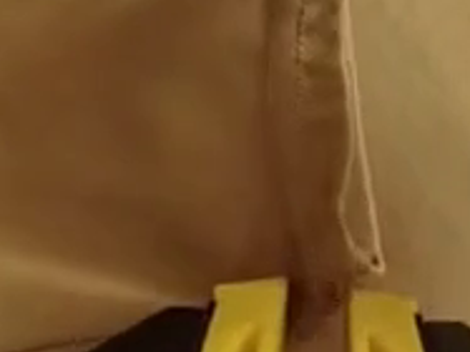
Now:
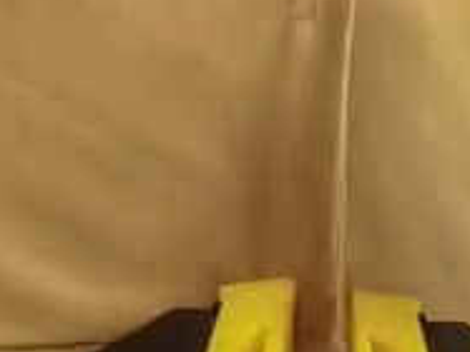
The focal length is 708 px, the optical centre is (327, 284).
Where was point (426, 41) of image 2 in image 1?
out of view
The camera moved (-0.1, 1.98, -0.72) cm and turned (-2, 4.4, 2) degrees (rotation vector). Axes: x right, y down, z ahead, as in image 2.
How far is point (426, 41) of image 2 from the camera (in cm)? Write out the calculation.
In image 1: out of view, so can't triangulate
Depth by eye: about 22.4 cm
